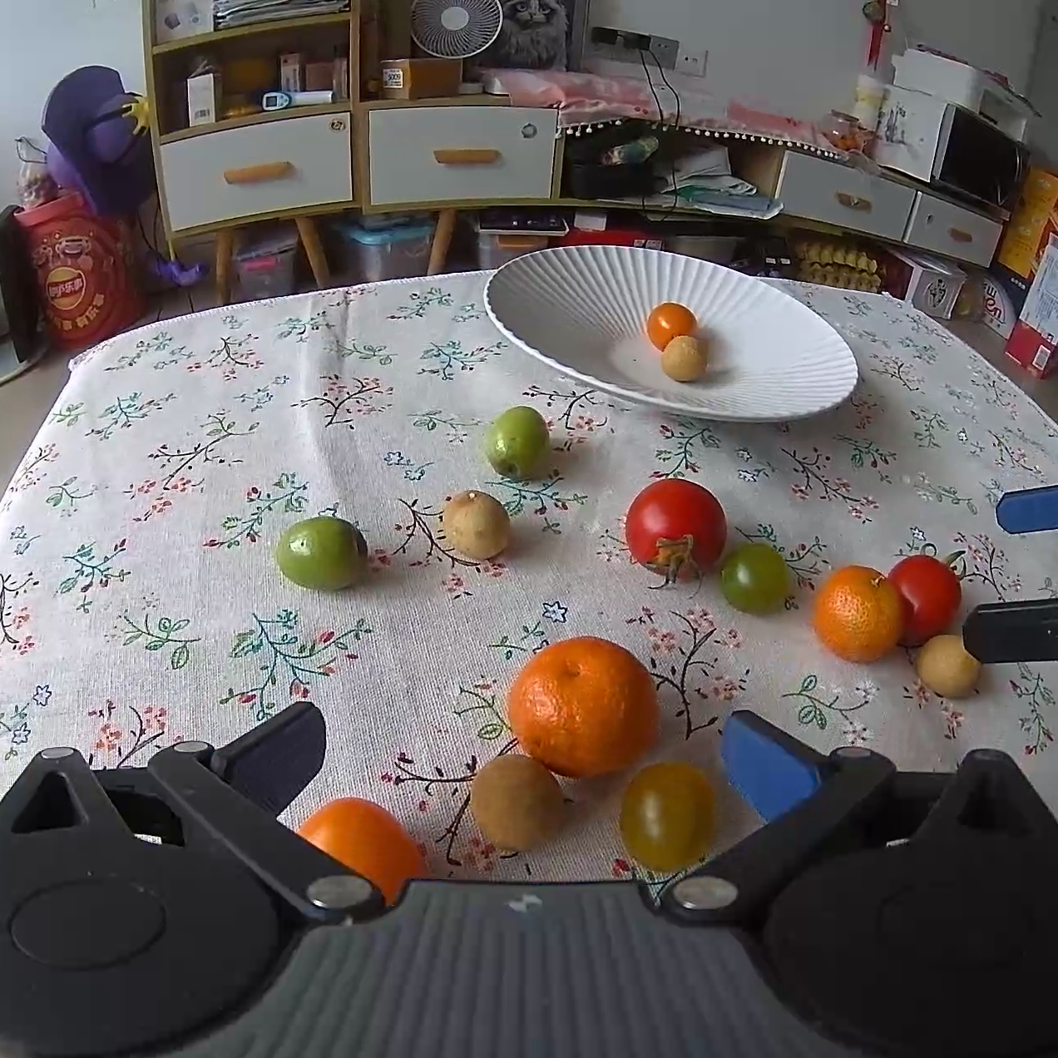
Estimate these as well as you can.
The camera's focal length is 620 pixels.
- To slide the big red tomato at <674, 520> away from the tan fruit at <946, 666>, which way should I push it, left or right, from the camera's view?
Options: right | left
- left
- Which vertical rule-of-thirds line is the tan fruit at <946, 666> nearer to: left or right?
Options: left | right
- right
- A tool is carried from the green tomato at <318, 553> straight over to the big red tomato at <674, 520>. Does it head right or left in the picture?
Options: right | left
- right
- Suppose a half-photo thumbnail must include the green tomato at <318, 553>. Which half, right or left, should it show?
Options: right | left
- left
